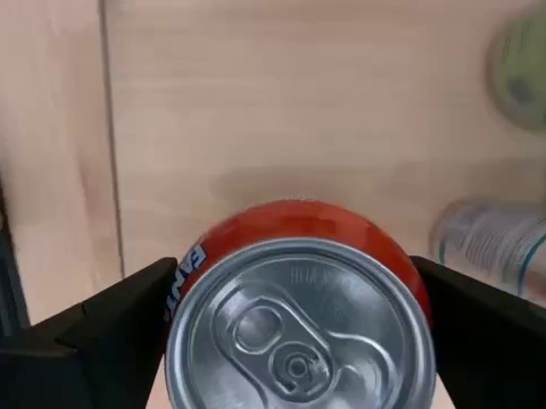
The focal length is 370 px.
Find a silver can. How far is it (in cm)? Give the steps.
Location: (299, 333)
Edges: (173, 323), (427, 323)
Size in the image = 427 - 173 = 254 px
True size ≈ 5.7 cm
Depth = focal length · true size / size in the image = 370 · 5.7 / 254 = 8.3 cm
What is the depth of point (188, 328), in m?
0.08
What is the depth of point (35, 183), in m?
0.24
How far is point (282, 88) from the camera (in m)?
0.20
